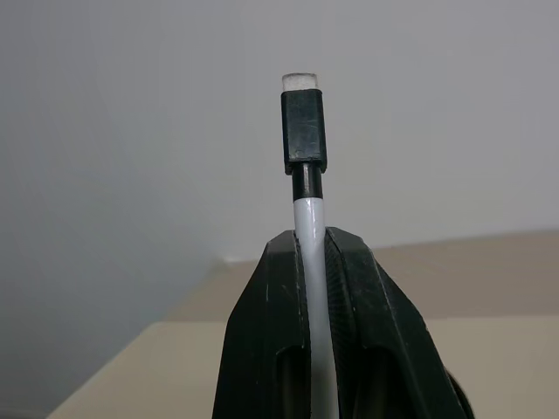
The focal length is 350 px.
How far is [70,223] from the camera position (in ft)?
2.45

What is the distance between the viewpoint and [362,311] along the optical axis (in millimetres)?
62

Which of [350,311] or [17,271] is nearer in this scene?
[350,311]

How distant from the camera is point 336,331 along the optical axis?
71mm

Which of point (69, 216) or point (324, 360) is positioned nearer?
point (324, 360)

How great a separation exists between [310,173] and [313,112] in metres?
0.02

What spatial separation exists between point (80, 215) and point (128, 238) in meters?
0.12

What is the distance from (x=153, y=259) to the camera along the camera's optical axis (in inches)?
29.07

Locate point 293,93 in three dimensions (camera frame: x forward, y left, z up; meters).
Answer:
(0.108, -0.005, 0.037)

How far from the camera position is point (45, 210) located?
0.75 meters

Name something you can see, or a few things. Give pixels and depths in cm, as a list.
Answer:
- white marker (306, 188): 10.2 cm

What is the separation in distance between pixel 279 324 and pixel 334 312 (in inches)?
0.68

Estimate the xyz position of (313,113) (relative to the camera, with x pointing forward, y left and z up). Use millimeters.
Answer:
(106, -10, 30)

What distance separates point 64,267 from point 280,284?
0.88m

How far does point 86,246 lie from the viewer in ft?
2.48

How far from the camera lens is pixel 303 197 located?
101mm

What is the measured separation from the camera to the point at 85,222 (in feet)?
2.43

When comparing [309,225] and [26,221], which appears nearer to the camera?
[309,225]
